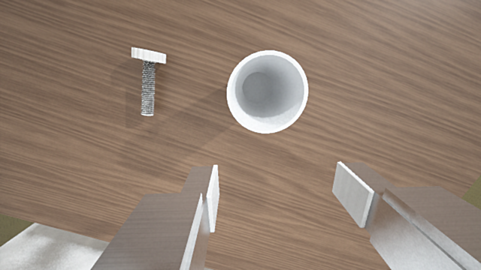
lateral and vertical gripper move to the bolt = 13.3cm left, 4.7cm up.
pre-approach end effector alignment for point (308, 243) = 11.0cm right, 24.8cm down.
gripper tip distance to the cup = 17.7cm.
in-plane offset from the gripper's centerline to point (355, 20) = 12.9cm right, 11.5cm up.
